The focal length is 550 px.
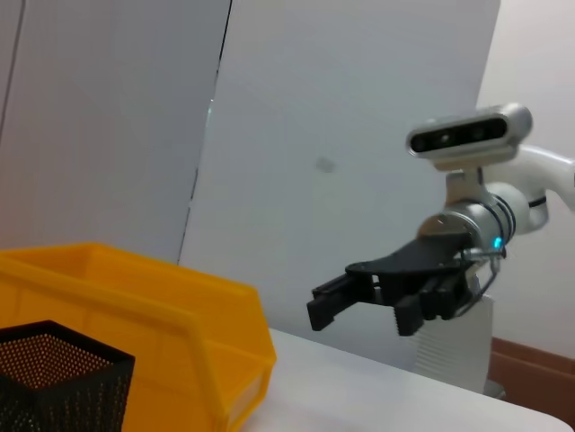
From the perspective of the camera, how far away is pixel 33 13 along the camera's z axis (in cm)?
50.0

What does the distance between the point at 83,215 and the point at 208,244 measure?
0.939ft

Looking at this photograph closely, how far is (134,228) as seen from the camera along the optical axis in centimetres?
74.5

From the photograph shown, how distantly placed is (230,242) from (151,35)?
346 millimetres

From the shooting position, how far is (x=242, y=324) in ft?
1.704

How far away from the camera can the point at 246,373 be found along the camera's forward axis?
1.647 feet

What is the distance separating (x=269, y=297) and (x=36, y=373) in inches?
22.03

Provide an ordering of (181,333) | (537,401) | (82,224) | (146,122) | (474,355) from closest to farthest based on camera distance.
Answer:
1. (181,333)
2. (82,224)
3. (146,122)
4. (474,355)
5. (537,401)

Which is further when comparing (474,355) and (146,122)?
(474,355)

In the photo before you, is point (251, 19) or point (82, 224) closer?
point (82, 224)

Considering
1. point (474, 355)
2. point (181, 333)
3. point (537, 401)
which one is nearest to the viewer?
point (181, 333)

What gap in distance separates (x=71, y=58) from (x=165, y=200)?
0.945ft

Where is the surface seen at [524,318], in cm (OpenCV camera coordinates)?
(109.6, 45.1, 249.9)

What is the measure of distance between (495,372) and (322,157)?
1886 millimetres

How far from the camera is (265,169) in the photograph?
880 mm

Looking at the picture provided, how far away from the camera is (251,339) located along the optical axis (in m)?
0.518

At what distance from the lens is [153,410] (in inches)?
16.15

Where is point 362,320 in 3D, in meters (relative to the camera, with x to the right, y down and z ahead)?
(0.129, 0.164, 0.876)

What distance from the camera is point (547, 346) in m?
2.489

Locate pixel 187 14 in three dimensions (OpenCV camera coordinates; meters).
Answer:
(-0.128, -0.277, 0.751)

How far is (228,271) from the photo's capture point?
0.893 metres

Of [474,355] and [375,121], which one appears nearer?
[375,121]

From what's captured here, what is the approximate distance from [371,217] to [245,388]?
477 mm
